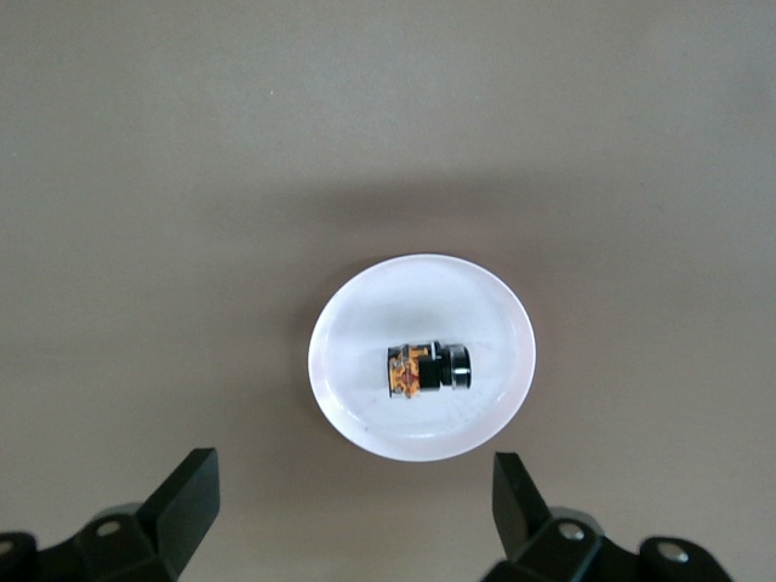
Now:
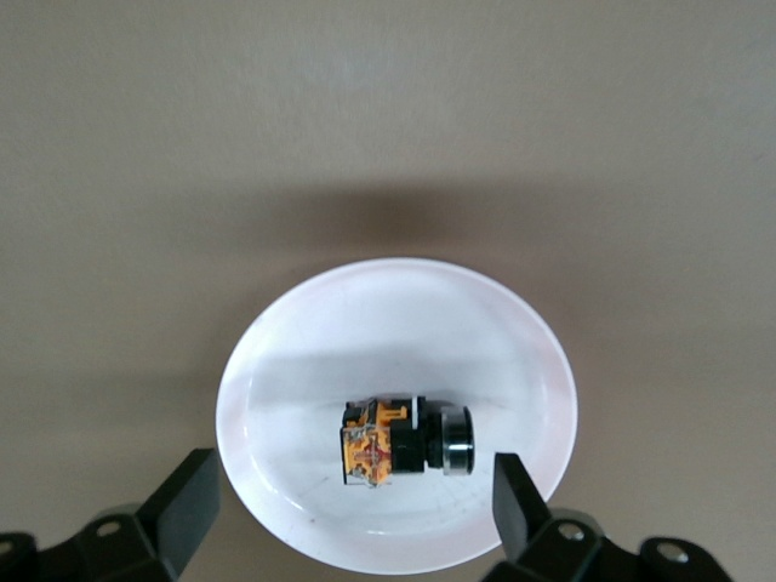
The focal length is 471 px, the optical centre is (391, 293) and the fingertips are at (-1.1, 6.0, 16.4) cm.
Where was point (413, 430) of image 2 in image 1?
[432, 361]
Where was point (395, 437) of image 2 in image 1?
[422, 365]
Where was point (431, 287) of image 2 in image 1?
[441, 271]
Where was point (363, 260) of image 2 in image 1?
[397, 255]
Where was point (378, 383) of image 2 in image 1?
[408, 333]
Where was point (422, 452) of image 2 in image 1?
[438, 375]
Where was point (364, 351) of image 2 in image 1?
[399, 313]
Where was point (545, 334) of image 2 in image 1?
[515, 302]
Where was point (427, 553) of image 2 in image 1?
[443, 447]
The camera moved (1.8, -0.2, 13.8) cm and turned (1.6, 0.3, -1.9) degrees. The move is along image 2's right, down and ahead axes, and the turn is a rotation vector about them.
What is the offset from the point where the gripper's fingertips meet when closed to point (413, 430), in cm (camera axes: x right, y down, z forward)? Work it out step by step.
Match in image 1: (432, 361)
Lens distortion: small
With the camera's turn undone = (432, 361) rotated by (-1.6, -0.3, 1.9) degrees = (427, 376)
Shift in y = 376 − 430 = -54 px
Pixels from centre = 376 − 293 = 83 px
Depth = (focal length × move down − pixels from centre × move ahead) ÷ shift = (471 × (-0.2) − 83 × 13.8) ÷ (-54) = (-94.2 − 1145.4) ÷ (-54) = -1239.6 ÷ (-54) = 23.0 cm
Right of the camera = (x − centre x) × depth ÷ focal length = (413 − 391) × 23.0 ÷ 471 = 1.1 cm
Down from the camera = (y − centre y) × depth ÷ focal length = (430 − 293) × 23.0 ÷ 471 = 6.7 cm
From the fingertips = (right, down, depth) − fingertips = (1.1, 6.7, 23.0) − (-1.1, 6.0, 16.4) = (2.2, 0.7, 6.6) cm
Is that point where the fingertips would close? no
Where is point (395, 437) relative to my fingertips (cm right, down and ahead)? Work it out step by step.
Match in image 1: (422, 365)
Lens distortion: small
With the camera's turn undone = (422, 365) rotated by (-1.6, -0.3, 1.9) degrees = (417, 379)
Shift in y = 379 − 437 = -58 px
Pixels from centre = 379 − 293 = 86 px
Depth = (focal length × move down − pixels from centre × move ahead) ÷ shift = (471 × (-0.2) − 86 × 13.8) ÷ (-58) = (-94.2 − 1186.8) ÷ (-58) = -1281 ÷ (-58) = 22.1 cm
Right of the camera = (x − centre x) × depth ÷ focal length = (395 − 391) × 22.1 ÷ 471 = 0.2 cm
Down from the camera = (y − centre y) × depth ÷ focal length = (437 − 293) × 22.1 ÷ 471 = 6.8 cm
From the fingertips = (right, down, depth) − fingertips = (0.2, 6.8, 22.1) − (-1.1, 6.0, 16.4) = (1.3, 0.8, 5.7) cm
Is that point where the fingertips would close? no
